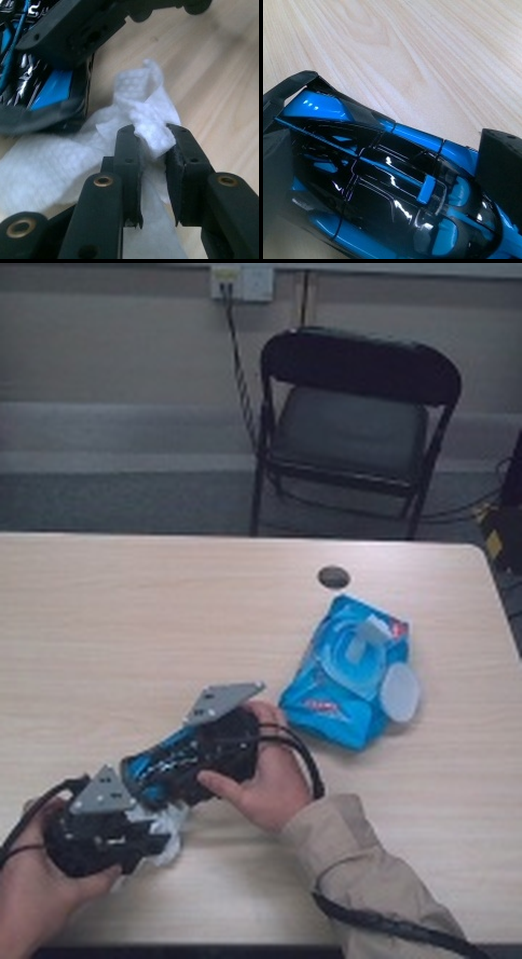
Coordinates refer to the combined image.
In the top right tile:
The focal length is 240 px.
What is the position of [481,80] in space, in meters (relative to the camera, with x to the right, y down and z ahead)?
(0.061, -0.034, 0.172)

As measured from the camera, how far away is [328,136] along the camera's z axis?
0.104 m

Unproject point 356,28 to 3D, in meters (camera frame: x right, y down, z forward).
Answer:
(-0.032, -0.087, 0.200)

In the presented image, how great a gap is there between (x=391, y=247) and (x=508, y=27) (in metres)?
0.201

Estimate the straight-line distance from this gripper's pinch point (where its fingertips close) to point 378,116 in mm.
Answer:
14

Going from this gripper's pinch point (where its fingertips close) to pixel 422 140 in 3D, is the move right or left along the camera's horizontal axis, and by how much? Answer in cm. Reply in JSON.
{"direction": "right", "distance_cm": 1.8}

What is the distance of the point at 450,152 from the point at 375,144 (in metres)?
0.032

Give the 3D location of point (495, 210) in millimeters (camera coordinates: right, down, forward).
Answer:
(36, 29, 88)

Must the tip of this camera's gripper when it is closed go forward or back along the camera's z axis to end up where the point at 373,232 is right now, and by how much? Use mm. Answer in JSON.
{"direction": "back", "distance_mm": 25}

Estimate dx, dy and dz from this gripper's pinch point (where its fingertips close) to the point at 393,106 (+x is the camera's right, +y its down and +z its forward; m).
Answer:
(0.005, -0.022, 0.042)

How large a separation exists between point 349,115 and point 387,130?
0.065 feet

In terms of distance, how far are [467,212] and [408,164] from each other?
0.095 ft

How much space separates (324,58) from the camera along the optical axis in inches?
6.99

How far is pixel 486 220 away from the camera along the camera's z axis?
0.299ft

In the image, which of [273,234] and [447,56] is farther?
[447,56]

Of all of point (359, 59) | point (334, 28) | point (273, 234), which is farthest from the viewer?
point (334, 28)

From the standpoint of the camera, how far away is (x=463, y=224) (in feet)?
0.303

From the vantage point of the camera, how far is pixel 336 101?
118 millimetres

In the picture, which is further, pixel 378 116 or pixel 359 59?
pixel 359 59

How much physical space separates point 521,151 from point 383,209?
50 millimetres

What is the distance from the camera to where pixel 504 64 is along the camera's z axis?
18.2cm

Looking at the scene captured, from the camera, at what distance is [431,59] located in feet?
0.596

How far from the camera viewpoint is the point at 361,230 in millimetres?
89

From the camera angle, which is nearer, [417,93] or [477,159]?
[477,159]

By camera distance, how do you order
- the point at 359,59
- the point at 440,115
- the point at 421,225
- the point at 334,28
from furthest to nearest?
the point at 334,28, the point at 359,59, the point at 440,115, the point at 421,225

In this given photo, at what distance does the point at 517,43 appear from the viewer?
19.6 centimetres

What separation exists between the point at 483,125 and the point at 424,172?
72mm
